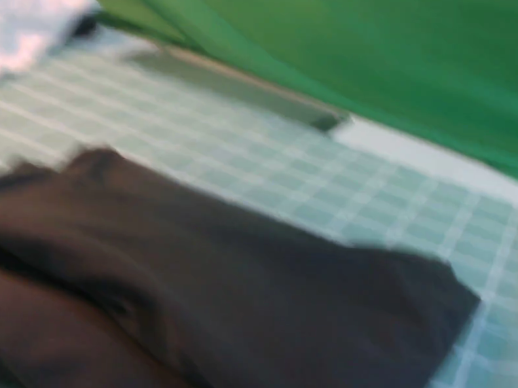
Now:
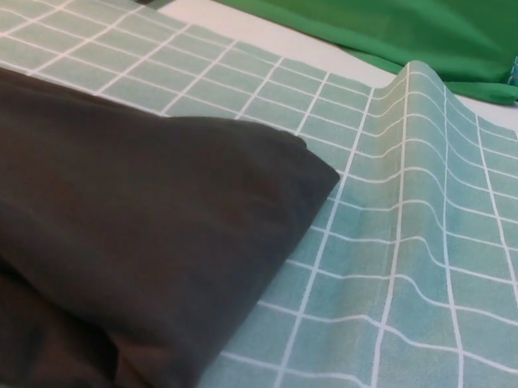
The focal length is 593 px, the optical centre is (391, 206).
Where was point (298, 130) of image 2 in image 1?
[448, 252]
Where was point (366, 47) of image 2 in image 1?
[513, 165]
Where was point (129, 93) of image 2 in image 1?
[303, 213]
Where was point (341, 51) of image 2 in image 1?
[488, 168]
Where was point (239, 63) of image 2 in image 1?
[395, 183]
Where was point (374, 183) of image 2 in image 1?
[516, 305]
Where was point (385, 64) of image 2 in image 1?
out of view
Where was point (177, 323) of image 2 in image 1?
out of view
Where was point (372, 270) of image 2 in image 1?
out of view
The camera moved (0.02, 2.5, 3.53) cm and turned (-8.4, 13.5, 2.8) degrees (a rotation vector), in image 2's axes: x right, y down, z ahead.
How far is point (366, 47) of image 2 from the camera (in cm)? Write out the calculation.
In image 1: (513, 165)
Lens distortion: small
Corrected for the turn = (513, 165) rotated by (8.4, -13.5, -2.8) degrees = (368, 75)
Parallax in y = 75 − 47 = 28 px
Pixels from centre = 75 − 206 = -131 px
Depth = (focal length × move down − pixels from centre × move ahead) ÷ parallax = (593 × 2.5 − (-131) × 3.53) ÷ 28 = (1482.5 − (-462.43)) ÷ 28 = 1944.93 ÷ 28 = 69.5 cm
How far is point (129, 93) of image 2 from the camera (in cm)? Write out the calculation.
In image 1: (303, 213)
Lens distortion: small
Corrected for the turn = (303, 213) rotated by (8.4, -13.5, -2.8) degrees = (149, 131)
Parallax in y = 131 − 93 = 38 px
Pixels from centre = 131 − 206 = -75 px
Depth = (focal length × move down − pixels from centre × move ahead) ÷ parallax = (593 × 2.5 − (-75) × 3.53) ÷ 38 = (1482.5 − (-264.75)) ÷ 38 = 1747.25 ÷ 38 = 46.0 cm
